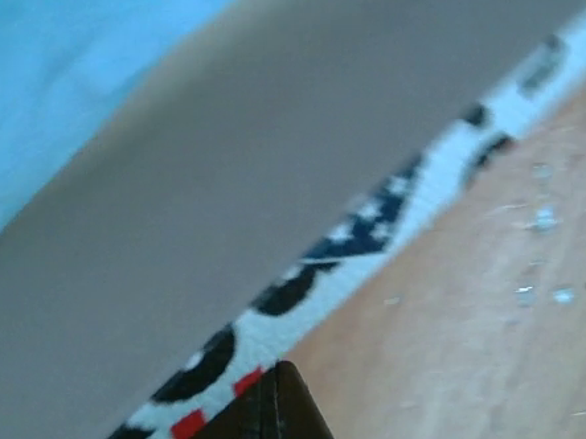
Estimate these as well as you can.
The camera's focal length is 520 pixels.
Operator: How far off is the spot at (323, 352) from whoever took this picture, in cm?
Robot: It's about 10.2 cm away.
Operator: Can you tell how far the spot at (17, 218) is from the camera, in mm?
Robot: It's about 86 mm away.
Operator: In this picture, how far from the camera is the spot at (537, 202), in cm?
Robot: 11.4 cm from the camera.
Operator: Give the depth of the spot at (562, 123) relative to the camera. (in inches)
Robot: About 4.5 in from the camera.
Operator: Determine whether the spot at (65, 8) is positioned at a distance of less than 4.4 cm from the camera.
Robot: no
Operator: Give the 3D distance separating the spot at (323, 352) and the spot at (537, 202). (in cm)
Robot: It's about 5.6 cm.
